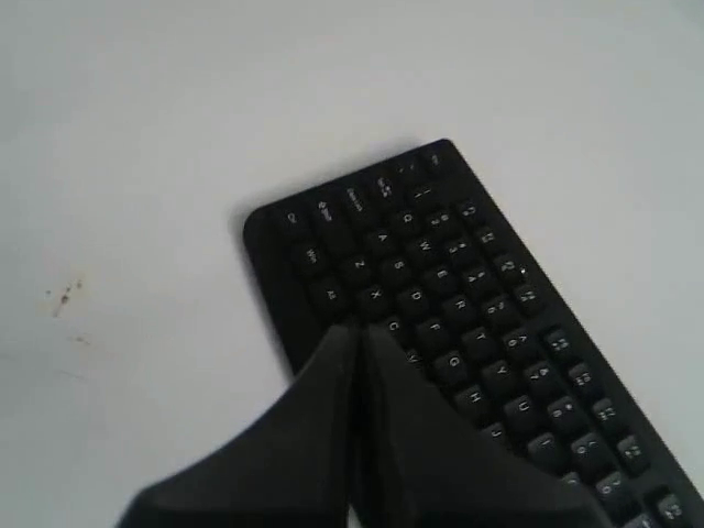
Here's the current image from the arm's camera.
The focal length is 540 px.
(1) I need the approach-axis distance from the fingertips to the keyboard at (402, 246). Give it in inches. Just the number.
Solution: 6.9
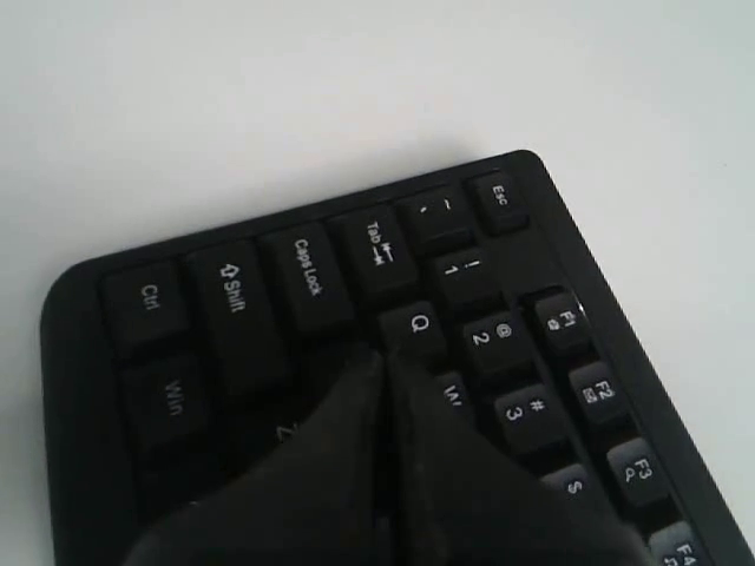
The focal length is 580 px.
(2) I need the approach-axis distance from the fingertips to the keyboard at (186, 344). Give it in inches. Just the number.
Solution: 0.8
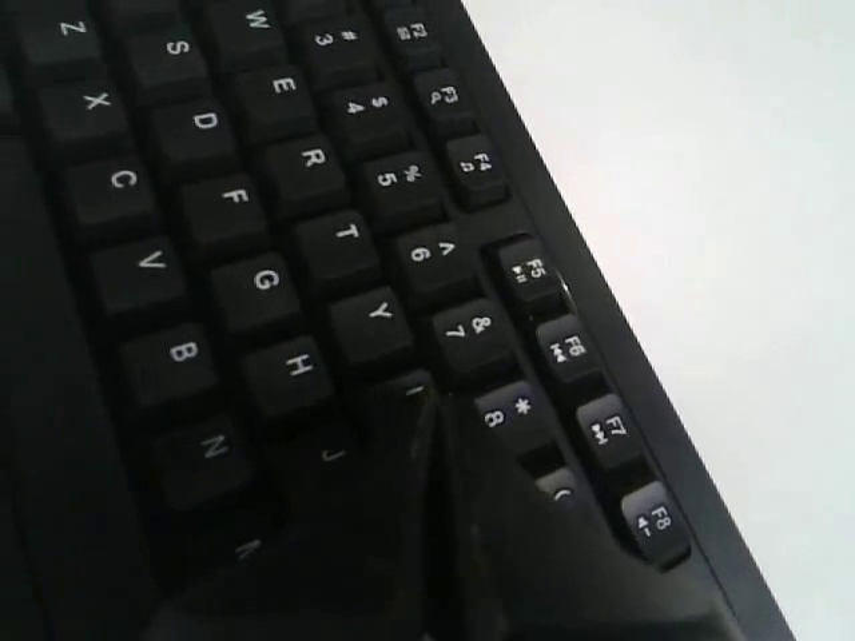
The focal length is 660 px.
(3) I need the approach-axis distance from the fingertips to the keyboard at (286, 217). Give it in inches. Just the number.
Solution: 1.4
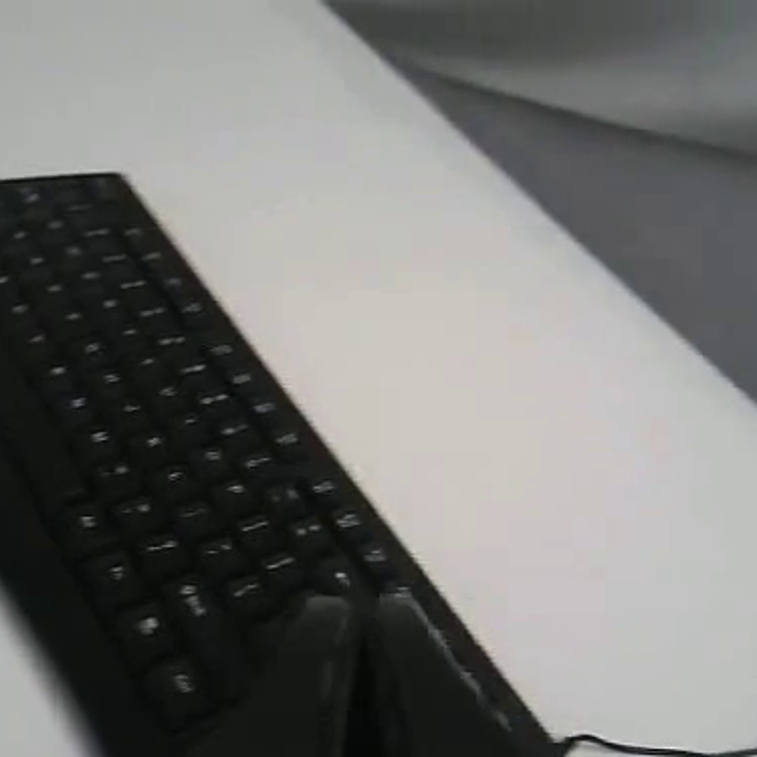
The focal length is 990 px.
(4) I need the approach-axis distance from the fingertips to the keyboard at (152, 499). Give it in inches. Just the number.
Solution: 9.6
